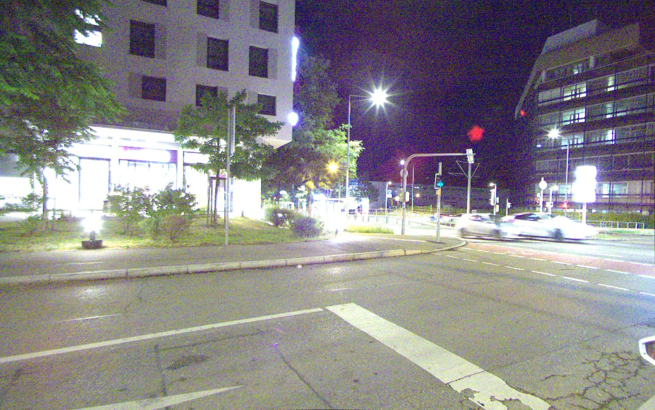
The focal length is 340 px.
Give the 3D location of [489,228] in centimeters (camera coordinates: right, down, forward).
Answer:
(884, 112, 1861)

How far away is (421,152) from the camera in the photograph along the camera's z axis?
2286 cm

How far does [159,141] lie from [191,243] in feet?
40.6

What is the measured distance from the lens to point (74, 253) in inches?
281

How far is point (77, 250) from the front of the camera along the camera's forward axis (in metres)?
7.31

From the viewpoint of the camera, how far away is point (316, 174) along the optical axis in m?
31.6

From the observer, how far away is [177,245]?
8642 mm

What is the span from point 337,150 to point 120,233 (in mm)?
21638

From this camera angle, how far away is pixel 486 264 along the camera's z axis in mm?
8773

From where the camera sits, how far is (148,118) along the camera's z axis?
18.7m

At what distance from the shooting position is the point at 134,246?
27.1 feet

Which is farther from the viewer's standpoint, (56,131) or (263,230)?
(263,230)

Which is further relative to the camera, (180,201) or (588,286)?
(180,201)

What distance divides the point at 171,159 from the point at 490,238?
17.9 metres

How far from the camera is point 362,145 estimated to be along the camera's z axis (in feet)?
115

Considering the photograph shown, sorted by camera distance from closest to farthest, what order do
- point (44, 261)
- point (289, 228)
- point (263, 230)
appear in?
point (44, 261), point (289, 228), point (263, 230)

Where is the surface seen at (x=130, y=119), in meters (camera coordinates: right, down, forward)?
(-9.48, -3.99, 15.93)

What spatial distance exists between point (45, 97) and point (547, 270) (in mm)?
14082

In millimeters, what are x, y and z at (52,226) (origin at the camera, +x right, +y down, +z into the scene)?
(-8734, 569, 10552)

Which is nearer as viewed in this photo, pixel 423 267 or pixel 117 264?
pixel 117 264

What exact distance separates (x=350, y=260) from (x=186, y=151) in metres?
15.0

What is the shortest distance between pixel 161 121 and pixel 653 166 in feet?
194

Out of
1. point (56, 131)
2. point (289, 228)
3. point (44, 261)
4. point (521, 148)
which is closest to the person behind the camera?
point (44, 261)
